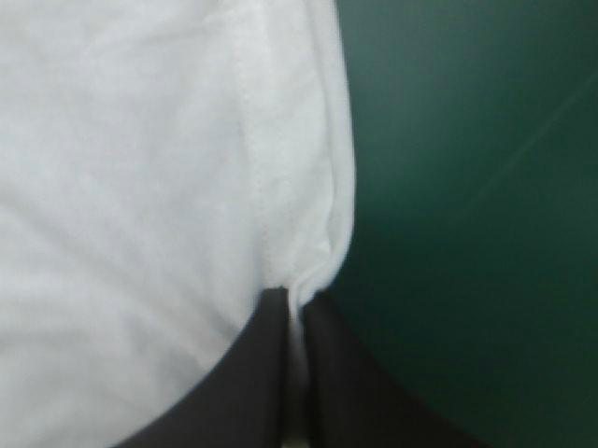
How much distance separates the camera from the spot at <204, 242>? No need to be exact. 5 inches
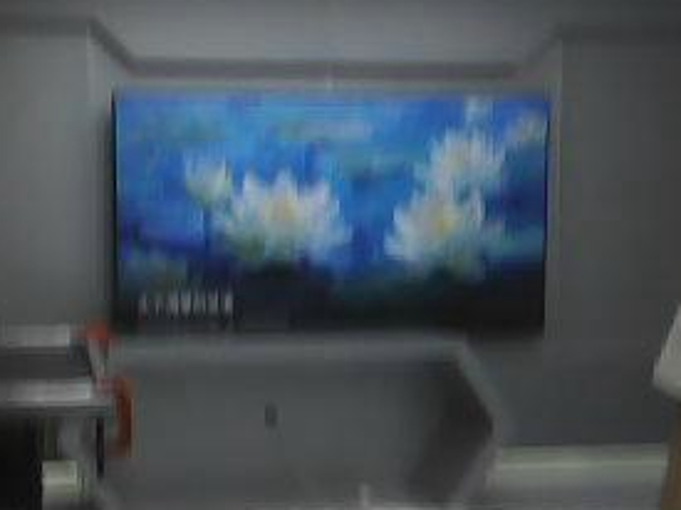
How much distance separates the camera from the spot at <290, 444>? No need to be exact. 131 inches
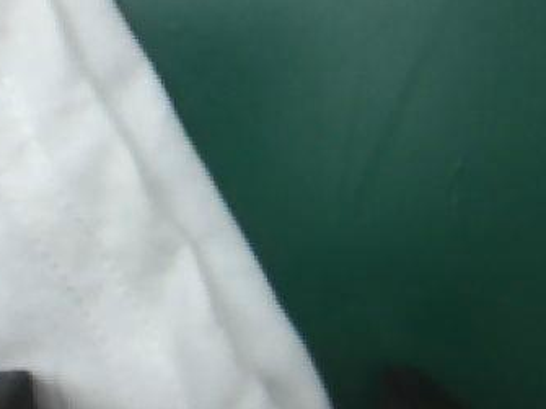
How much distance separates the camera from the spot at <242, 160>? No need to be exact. 4 inches
